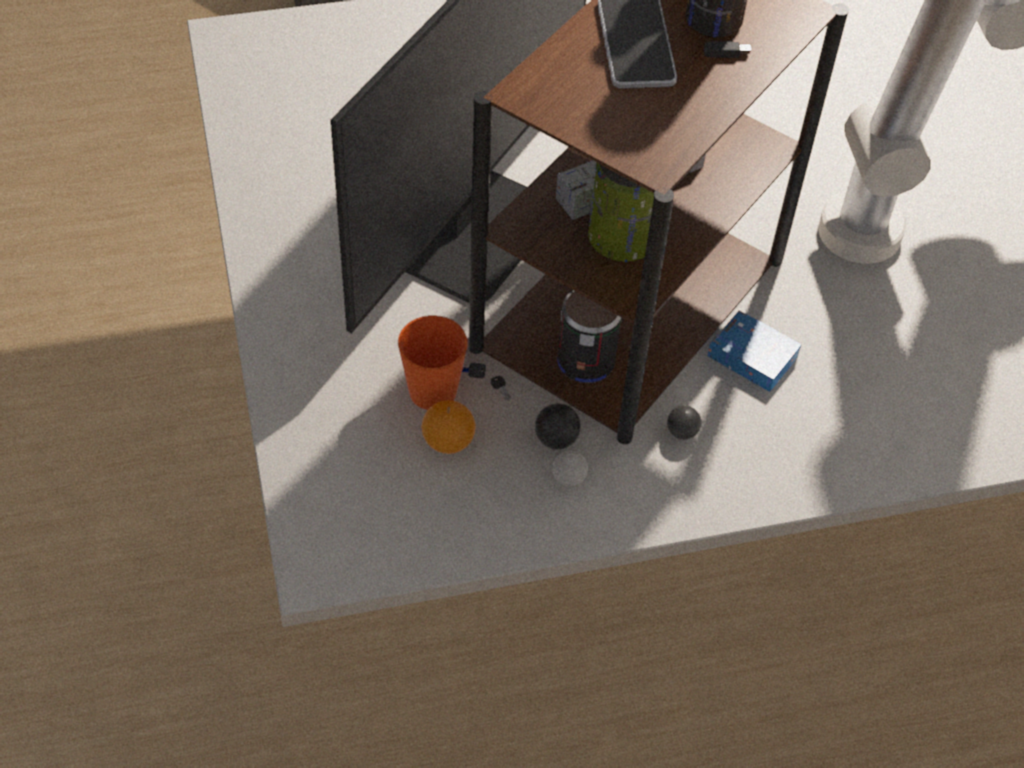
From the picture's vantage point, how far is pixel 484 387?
198.5cm

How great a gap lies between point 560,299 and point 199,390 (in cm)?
115.4

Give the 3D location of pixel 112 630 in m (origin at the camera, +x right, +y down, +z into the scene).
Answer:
(-0.687, 0.424, 2.693)

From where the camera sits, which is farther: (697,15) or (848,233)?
(848,233)

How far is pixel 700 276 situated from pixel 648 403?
22.8cm

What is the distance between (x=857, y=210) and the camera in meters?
2.09

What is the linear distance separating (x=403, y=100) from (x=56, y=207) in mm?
1730

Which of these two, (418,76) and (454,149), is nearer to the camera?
(418,76)

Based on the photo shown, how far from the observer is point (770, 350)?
200.1 centimetres

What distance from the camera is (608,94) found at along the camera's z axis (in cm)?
168.4

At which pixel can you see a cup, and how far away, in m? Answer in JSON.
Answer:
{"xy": [432, 351], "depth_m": 1.964}

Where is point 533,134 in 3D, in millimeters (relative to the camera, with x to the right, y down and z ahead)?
(31, -360, 2261)

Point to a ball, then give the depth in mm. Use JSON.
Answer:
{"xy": [570, 468], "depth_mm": 1869}

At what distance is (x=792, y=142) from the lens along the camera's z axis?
195.6 centimetres

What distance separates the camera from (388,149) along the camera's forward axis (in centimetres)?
178.0

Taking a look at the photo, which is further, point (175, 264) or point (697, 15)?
point (175, 264)

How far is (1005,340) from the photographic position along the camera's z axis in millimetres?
2062

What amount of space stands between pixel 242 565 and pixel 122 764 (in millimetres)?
407

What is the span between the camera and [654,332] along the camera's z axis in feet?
6.70
